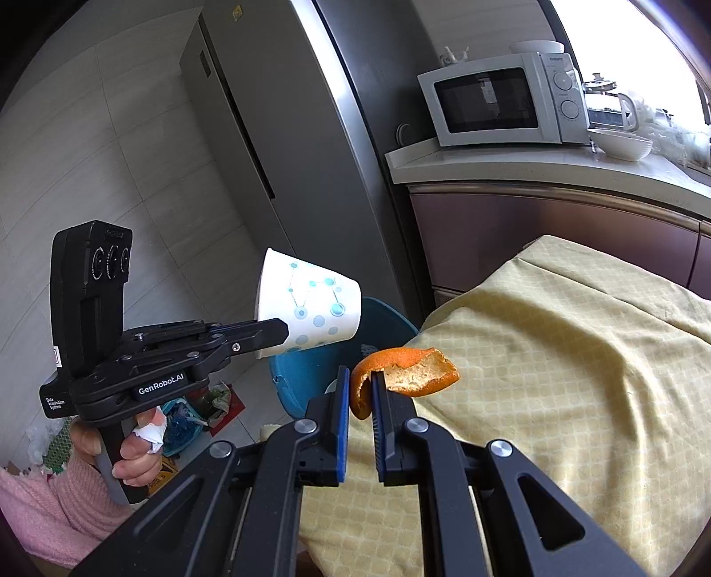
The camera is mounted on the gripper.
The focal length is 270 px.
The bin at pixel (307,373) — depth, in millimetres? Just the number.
465
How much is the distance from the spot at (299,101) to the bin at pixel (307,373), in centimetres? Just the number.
66.1
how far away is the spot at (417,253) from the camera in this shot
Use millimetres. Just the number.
791
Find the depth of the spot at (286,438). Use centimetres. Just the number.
7.4
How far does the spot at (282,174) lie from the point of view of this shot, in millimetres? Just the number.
813
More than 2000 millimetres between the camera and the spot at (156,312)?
no
